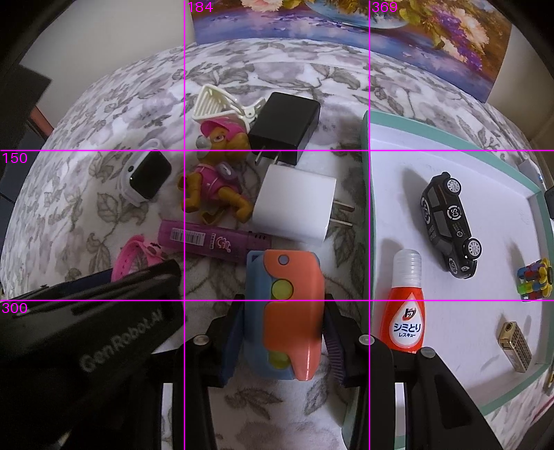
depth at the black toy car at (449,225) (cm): 10.2
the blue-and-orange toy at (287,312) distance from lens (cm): 9.8
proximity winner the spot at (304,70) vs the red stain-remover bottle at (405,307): red stain-remover bottle at (405,307)
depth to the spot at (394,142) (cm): 15.1
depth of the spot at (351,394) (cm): 10.3
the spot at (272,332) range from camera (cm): 9.7
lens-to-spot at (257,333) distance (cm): 9.8
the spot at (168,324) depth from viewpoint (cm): 6.0
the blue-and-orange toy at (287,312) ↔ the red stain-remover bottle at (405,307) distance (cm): 6.5
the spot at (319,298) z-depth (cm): 10.1
